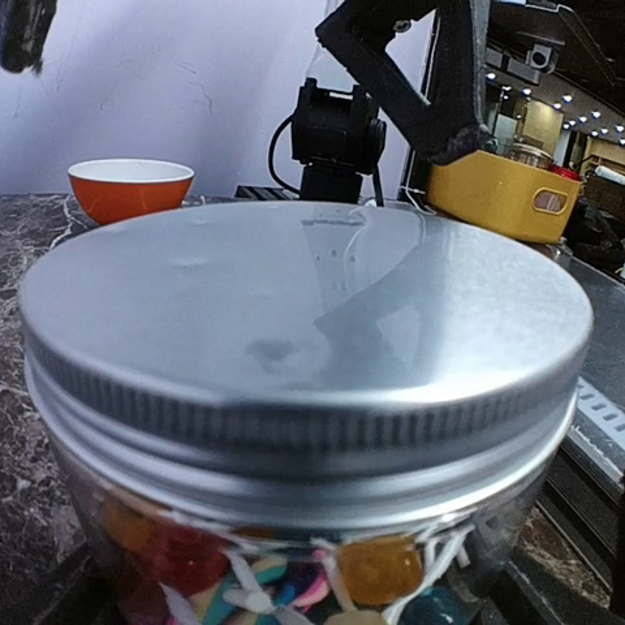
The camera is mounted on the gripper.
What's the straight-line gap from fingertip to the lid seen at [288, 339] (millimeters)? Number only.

70

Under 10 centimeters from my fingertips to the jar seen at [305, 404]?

Yes

